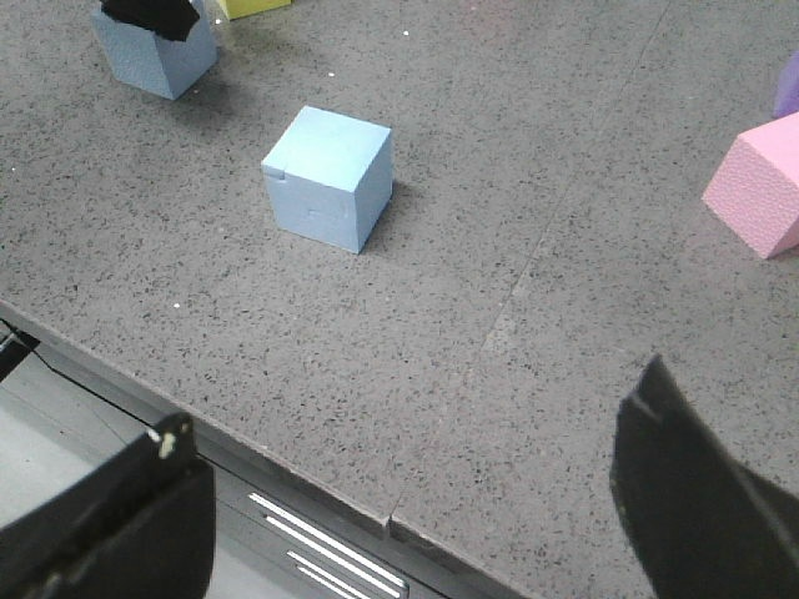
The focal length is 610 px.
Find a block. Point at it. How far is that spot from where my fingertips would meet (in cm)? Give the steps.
Where the fingertips would meet: pixel (411, 453), depth: about 11.7 cm
Block: pixel (328, 174), depth: about 36.3 cm
Forward = object depth - fingertip depth = 36.3 - 11.7 = 24.6 cm
Right of the fingertips: about -4.2 cm
Down from the fingertips: about -9.7 cm
Straight-line distance = sqrt(forward^2 + right^2 + down^2) = sqrt(24.6^2 + (-4.2)^2 + (-9.7)^2) = 26.8 cm
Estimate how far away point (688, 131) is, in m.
0.472
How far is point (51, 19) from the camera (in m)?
0.553
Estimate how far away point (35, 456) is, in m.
1.135
